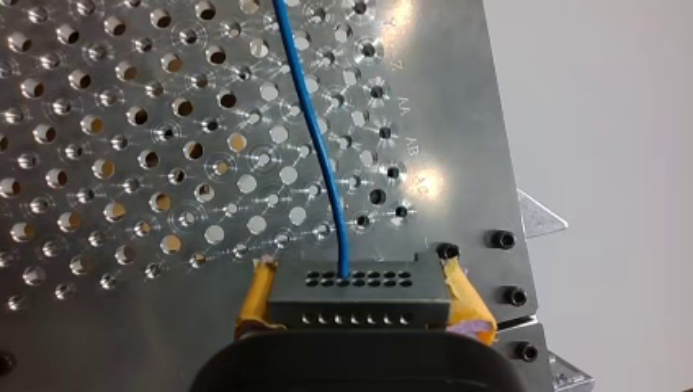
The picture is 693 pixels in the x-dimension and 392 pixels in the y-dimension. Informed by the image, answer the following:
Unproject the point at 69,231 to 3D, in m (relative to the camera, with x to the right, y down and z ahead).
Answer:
(-0.125, 0.010, 0.221)

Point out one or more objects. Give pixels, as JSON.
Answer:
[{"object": "connector", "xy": [360, 298]}]

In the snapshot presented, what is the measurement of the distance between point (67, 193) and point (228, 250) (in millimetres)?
74

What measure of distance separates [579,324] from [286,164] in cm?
20.4

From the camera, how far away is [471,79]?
0.801ft

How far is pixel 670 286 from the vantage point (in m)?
0.305

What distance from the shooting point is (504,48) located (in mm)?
271

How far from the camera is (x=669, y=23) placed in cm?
28.7

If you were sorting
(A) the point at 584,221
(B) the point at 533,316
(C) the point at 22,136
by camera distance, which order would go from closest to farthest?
(C) the point at 22,136 < (B) the point at 533,316 < (A) the point at 584,221

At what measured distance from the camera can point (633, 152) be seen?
29.0cm

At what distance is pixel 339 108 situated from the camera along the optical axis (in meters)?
0.235

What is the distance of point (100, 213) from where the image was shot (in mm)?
222

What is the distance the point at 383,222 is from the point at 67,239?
0.144m

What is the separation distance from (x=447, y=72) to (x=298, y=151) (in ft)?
0.272

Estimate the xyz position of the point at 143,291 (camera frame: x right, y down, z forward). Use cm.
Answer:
(-9.4, 3.8, 22.7)

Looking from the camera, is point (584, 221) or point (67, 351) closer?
point (67, 351)

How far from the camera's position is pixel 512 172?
0.250 m

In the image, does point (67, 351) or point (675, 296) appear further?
point (675, 296)
